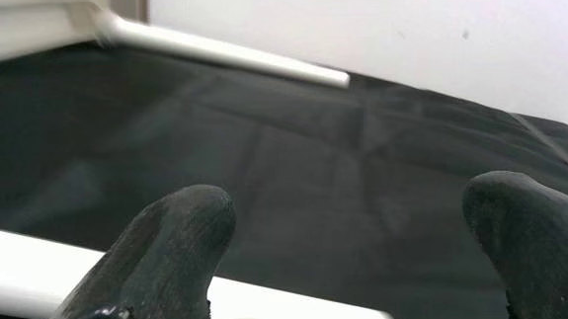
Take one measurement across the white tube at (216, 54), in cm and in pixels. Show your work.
Actual size ≈ 36.3 cm
Endpoints: (98, 24), (346, 87)
Apparent size = √((346 - 98)² + (87 - 24)²) = 256 px
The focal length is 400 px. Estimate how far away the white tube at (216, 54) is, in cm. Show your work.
Depth = focal length × actual size / apparent size = 400 × 36.3 / 256 = 56.7 cm
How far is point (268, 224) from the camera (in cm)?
23.1
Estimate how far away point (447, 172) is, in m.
0.361
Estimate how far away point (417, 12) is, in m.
0.635
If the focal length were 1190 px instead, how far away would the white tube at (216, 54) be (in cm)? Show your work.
Depth = focal length × actual size / apparent size = 1190 × 36.3 / 256 = 168.7 cm
